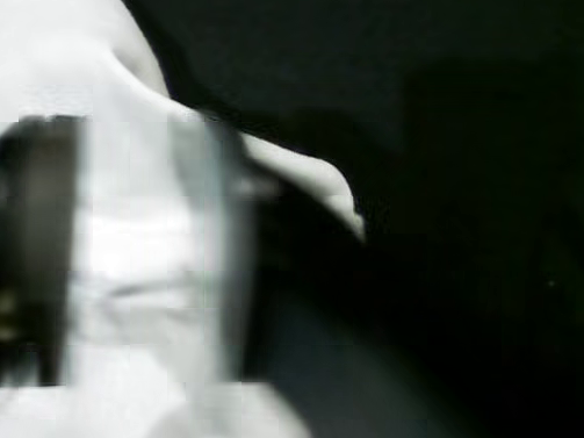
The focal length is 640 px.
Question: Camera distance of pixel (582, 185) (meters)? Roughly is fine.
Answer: 0.20 m

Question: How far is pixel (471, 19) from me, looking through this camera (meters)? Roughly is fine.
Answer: 0.21 m

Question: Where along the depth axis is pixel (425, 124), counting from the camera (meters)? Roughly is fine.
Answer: 0.21 m

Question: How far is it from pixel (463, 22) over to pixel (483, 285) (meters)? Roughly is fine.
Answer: 0.08 m

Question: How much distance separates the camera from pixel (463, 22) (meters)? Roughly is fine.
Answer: 0.21 m

